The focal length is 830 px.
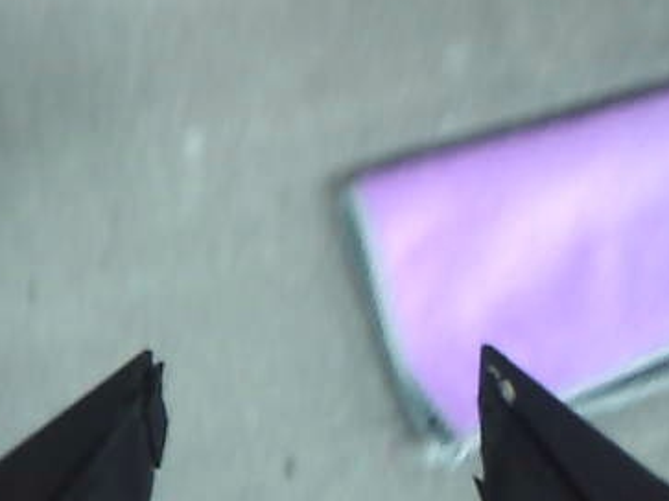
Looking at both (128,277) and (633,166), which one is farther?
(633,166)

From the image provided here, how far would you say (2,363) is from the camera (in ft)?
1.07

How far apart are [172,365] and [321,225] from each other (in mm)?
84

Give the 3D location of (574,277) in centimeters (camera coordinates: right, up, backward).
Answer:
(10.5, -1.1, -37.4)

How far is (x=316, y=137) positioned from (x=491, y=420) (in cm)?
25.7

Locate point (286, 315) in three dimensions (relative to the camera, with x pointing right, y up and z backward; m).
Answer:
(-0.020, -0.027, -0.354)

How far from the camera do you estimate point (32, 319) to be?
1.080ft

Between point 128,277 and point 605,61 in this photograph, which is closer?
point 128,277

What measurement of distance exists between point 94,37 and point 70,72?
18mm

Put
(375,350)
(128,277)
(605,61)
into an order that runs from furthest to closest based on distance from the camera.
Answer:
(605,61) > (375,350) > (128,277)

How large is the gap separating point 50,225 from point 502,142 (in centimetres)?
19.4

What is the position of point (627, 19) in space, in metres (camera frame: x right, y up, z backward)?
(0.142, 0.112, -0.402)

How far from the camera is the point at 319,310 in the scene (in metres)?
0.36

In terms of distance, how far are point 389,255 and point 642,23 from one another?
0.18 m

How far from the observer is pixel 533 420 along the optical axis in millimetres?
105

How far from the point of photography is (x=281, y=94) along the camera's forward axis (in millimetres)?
358

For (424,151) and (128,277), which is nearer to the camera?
(128,277)

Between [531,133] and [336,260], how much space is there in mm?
105

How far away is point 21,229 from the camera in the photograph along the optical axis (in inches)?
12.98

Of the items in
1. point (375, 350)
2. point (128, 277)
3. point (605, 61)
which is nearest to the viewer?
point (128, 277)

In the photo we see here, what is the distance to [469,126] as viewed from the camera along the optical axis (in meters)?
0.38

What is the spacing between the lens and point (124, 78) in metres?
0.34

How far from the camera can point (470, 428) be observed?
0.36 metres
